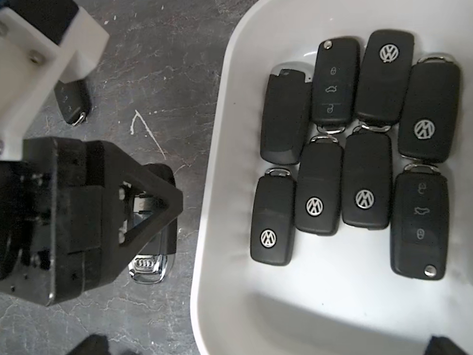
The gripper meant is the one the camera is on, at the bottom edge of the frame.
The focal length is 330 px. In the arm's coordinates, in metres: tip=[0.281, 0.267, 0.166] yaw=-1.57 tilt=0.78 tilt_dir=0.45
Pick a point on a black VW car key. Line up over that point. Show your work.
Black VW car key: pixel (367, 155)
Spot straight below the gripper: (357, 288)
Error right in the picture ≈ 0.014 m
Error up in the picture ≈ 0.085 m
Picture right, in the arm's axes = (cos(yaw), sin(yaw)) = (cos(-1.57), sin(-1.57)) = (0.001, -1.000)
Picture up, in the arm's axes = (-sin(yaw), cos(yaw)) = (1.000, 0.001)
Move = error right * picture right + error up * picture up = 0.014 * (0.001, -1.000) + 0.085 * (1.000, 0.001) = (0.085, -0.014) m
New position = tip + move = (0.281, 0.267) + (0.085, -0.014) = (0.366, 0.253) m
Length of the move = sqrt(0.085^2 + (-0.014)^2) = 0.086 m
Lined up before the move (within 0.02 m)? 0.086 >= 0.02, so no
